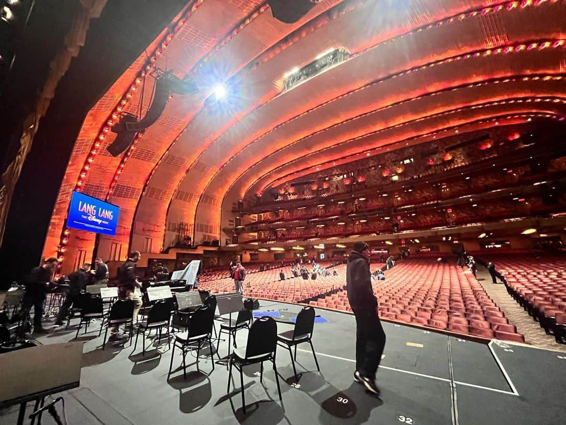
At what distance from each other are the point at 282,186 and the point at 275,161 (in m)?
8.73

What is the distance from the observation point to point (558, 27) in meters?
9.98

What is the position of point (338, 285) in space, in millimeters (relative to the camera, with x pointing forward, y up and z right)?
(10203, -3333, 2521)

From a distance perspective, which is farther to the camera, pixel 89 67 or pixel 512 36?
pixel 512 36

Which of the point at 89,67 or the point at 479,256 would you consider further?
the point at 479,256

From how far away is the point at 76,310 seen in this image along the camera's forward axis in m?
5.06

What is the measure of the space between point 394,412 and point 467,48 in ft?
54.7

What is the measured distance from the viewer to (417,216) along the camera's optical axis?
78.0 feet

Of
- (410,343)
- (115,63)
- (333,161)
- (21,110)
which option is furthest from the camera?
(333,161)

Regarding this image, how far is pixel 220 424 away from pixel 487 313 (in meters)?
5.51

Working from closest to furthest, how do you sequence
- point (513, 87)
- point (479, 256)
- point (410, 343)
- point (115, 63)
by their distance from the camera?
point (115, 63) < point (410, 343) < point (513, 87) < point (479, 256)

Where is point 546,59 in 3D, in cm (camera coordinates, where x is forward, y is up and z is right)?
(1169, 801, 1375)

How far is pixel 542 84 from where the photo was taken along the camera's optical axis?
13.7 meters

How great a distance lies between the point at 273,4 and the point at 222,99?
31.4ft

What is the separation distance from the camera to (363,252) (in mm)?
2945

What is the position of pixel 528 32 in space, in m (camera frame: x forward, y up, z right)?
(10.51, 8.45, 11.50)

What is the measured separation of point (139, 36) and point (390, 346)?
5880mm

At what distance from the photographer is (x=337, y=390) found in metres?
2.54

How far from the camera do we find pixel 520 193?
1761cm

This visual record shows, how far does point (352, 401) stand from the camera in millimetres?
2330

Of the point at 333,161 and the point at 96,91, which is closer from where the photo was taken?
the point at 96,91

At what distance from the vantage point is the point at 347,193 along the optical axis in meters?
26.9

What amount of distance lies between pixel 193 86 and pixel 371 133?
15.3 metres
